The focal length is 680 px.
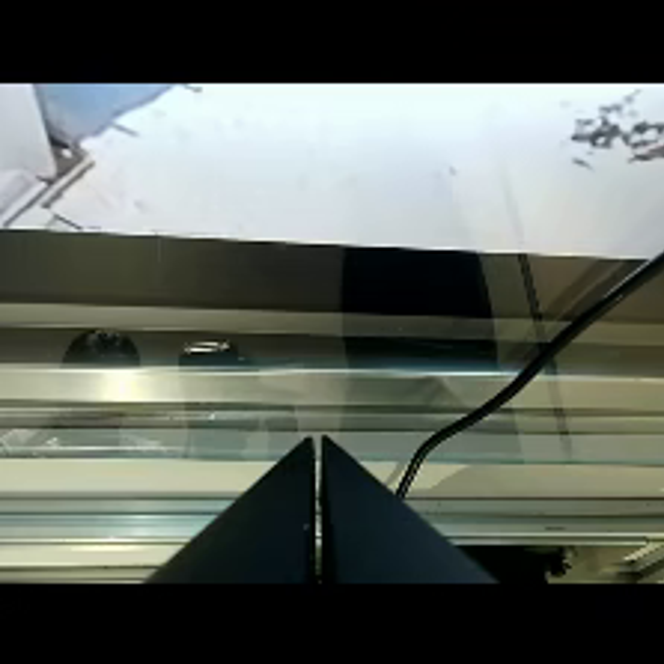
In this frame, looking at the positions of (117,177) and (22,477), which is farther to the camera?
(22,477)

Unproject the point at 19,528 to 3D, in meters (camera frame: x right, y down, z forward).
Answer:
(-0.214, 0.134, 0.449)

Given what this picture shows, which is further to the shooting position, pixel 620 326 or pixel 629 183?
pixel 620 326

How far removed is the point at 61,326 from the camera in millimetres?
407

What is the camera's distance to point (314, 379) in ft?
1.405

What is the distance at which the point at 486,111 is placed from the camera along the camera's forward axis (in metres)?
0.209

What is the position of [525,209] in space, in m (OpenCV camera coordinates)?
(0.068, -0.043, 0.247)

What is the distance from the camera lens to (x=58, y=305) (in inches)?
15.93

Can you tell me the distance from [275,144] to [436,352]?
0.268 meters

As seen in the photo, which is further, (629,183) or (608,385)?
(608,385)

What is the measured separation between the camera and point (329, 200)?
0.761 feet

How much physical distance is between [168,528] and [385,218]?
308 millimetres

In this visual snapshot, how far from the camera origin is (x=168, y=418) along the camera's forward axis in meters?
0.428

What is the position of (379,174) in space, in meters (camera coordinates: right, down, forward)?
(0.015, -0.051, 0.227)

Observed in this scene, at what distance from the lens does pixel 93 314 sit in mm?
409

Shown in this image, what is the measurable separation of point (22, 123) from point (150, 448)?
0.268 m

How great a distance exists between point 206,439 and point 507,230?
0.824 ft

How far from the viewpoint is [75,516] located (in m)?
0.454

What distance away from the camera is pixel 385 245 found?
25.5 cm

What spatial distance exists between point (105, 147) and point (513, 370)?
32.1cm

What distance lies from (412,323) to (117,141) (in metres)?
0.270
